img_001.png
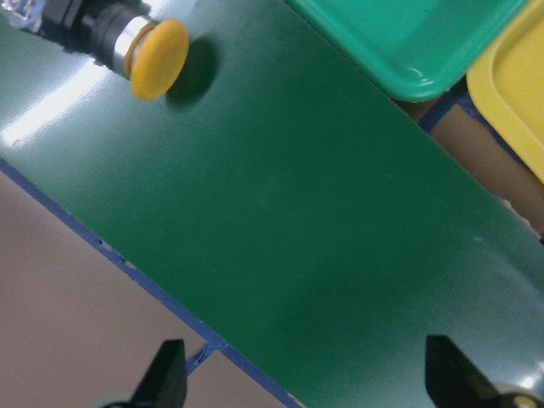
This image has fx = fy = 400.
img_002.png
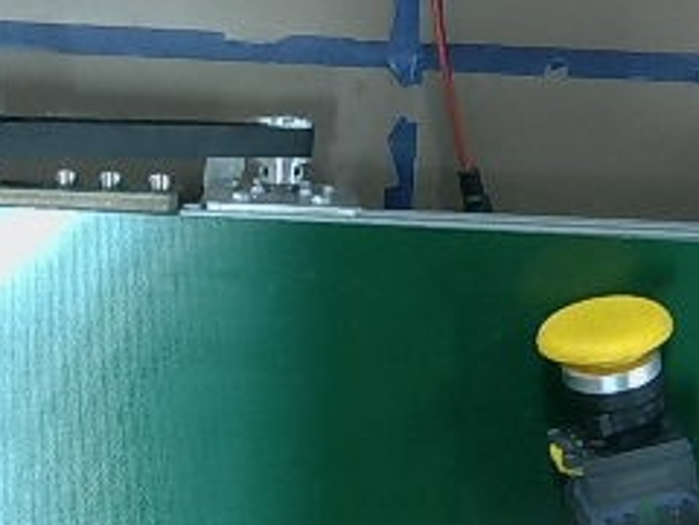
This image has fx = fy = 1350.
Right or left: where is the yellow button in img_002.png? right
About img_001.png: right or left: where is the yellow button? left
